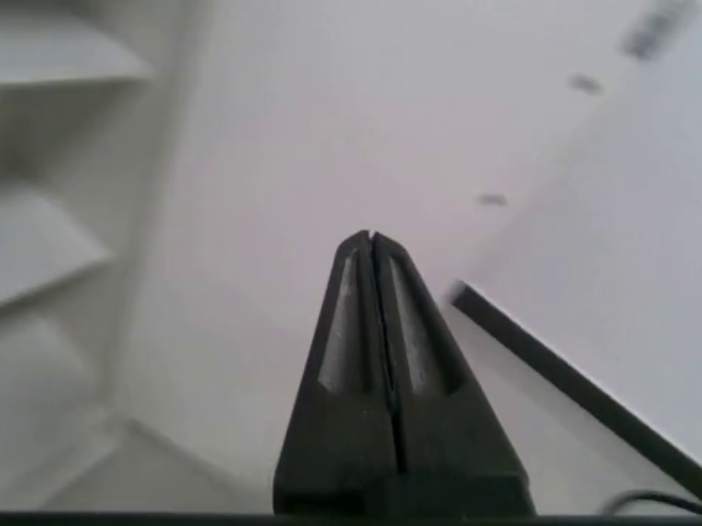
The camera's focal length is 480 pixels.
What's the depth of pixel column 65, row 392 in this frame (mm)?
463
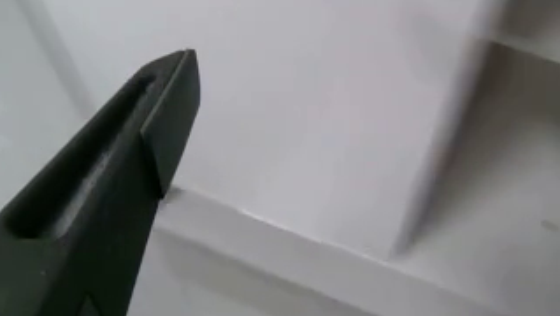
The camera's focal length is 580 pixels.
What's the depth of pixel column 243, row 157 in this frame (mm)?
439
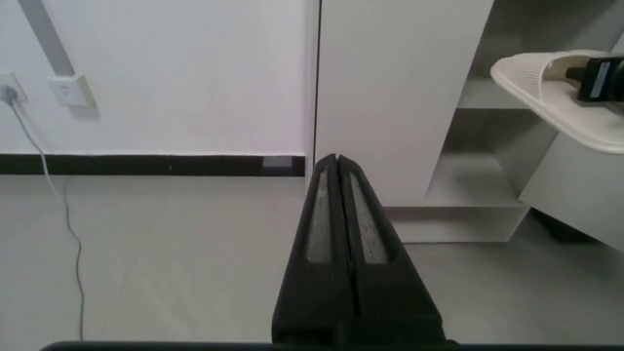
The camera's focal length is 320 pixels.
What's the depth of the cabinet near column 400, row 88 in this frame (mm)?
570
